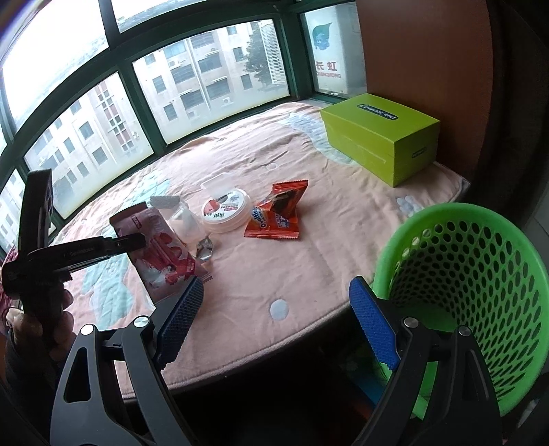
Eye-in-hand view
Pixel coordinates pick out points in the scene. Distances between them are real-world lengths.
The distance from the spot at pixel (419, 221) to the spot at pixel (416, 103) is 280 millimeters.
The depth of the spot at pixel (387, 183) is 322 millimeters.
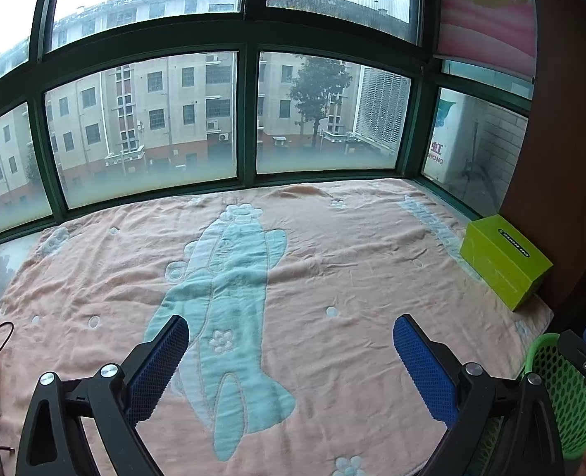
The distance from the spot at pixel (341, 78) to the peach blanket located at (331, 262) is 579 millimeters.
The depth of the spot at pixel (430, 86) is 716 millimeters.
